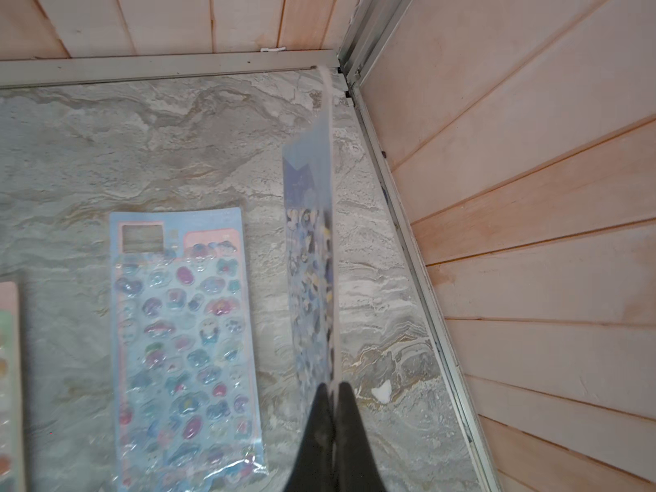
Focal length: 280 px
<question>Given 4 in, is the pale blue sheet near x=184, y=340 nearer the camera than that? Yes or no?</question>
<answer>No.</answer>
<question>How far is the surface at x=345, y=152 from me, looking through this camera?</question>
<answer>29.3 cm.</answer>
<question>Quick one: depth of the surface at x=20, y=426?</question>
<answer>17.7 cm.</answer>
